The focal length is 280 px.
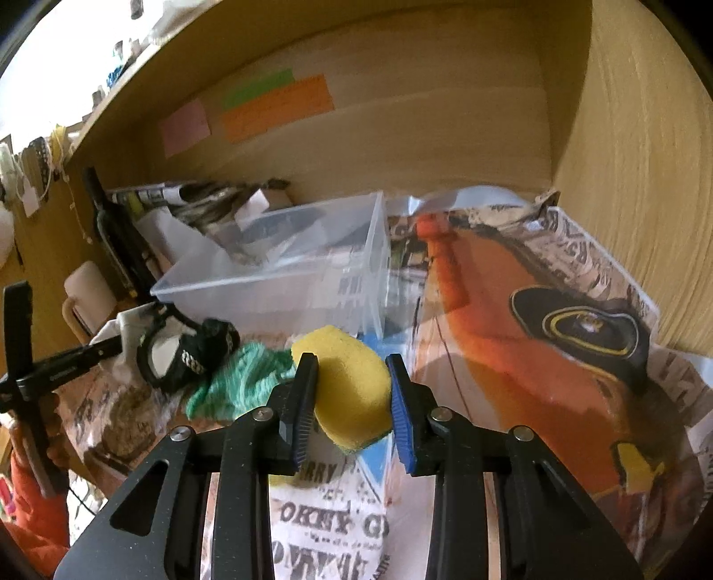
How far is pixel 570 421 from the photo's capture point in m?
0.12

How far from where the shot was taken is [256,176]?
44.3 centimetres

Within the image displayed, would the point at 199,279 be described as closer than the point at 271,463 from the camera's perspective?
No

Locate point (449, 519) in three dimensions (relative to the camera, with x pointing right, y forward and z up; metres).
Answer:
(0.020, 0.039, -0.045)

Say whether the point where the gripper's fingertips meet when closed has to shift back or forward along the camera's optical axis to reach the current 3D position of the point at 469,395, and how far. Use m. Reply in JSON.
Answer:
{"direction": "forward", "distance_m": 0.034}

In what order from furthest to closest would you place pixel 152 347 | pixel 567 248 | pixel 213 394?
pixel 567 248 → pixel 152 347 → pixel 213 394

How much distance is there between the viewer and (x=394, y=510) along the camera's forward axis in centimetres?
11.0

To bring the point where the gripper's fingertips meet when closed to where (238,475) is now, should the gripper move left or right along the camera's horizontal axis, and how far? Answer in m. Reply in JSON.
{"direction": "left", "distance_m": 0.026}

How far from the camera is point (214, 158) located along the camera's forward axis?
43.5cm

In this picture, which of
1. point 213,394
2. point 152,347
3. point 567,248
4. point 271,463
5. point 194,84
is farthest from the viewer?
point 194,84

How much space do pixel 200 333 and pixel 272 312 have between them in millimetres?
70

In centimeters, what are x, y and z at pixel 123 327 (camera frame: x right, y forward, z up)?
(-24.0, 21.8, -3.4)

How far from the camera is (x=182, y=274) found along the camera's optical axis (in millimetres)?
309

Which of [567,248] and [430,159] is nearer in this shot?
[567,248]

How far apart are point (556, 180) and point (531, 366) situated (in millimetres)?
301

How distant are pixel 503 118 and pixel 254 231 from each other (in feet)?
1.33

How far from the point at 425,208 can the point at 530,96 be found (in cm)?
25.1

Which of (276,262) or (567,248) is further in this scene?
(276,262)

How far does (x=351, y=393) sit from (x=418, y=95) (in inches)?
15.17

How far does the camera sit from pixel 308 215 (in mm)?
349

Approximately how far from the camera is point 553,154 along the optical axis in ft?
0.91

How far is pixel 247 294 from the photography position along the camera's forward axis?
23.6 cm

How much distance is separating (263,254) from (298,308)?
20.3 cm

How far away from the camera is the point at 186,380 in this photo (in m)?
0.17

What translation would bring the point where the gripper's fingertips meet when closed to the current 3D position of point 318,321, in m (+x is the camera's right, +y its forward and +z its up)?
(-0.028, 0.116, 0.014)

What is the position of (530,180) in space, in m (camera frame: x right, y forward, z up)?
(0.274, 0.323, 0.173)

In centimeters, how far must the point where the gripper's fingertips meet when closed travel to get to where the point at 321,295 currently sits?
10.3
